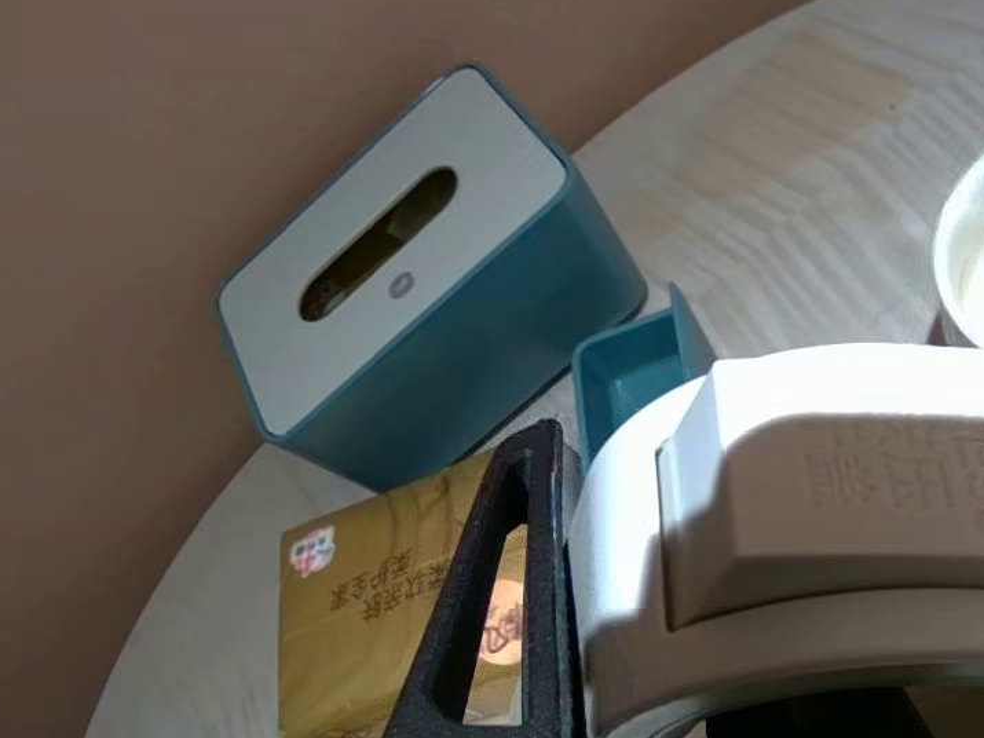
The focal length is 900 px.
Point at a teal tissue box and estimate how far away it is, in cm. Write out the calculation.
Position in the image: (419, 299)
Opposite edges: (274, 442), (571, 161)
Span in the image = √((571 - 274)² + (442 - 161)²) = 409 px
Actual span ≈ 16.6 cm
Distance = focal length · actual span / span in the image = 900 · 16.6 / 409 = 36.5 cm
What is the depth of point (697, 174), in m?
0.443
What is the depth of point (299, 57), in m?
0.387
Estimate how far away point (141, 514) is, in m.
0.512
